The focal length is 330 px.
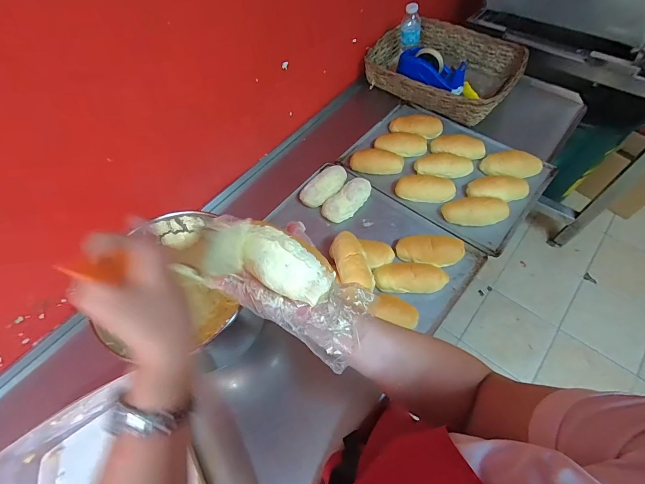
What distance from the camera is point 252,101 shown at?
30.13 inches

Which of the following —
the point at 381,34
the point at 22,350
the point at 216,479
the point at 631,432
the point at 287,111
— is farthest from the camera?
the point at 381,34

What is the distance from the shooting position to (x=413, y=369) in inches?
14.41

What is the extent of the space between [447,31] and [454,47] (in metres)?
0.055

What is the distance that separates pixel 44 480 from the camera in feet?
1.788

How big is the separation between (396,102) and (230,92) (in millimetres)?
524

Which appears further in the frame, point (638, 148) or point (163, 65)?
point (638, 148)

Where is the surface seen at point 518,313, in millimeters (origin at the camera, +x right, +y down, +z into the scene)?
(858, 314, 1435)

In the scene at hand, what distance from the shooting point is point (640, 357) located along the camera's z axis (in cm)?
128.3

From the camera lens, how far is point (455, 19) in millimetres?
1297

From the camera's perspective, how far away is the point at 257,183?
3.191ft

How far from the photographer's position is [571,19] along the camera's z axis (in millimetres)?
1076

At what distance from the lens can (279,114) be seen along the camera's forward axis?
845 millimetres

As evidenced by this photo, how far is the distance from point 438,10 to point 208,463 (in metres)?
1.589

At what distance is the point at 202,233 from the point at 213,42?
52.0 cm

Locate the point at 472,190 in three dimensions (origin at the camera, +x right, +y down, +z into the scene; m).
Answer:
(0.349, -0.119, 0.762)

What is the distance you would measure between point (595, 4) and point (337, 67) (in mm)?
847

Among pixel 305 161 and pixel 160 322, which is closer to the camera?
pixel 160 322

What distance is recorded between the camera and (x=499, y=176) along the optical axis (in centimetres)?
76.1

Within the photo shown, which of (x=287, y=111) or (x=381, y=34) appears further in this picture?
(x=381, y=34)

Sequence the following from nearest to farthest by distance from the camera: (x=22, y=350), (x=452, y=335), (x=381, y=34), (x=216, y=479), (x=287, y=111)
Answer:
(x=216, y=479)
(x=22, y=350)
(x=287, y=111)
(x=381, y=34)
(x=452, y=335)

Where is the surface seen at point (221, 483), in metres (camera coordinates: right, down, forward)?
(-0.172, 0.412, 0.558)

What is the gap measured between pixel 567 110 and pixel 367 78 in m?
0.651
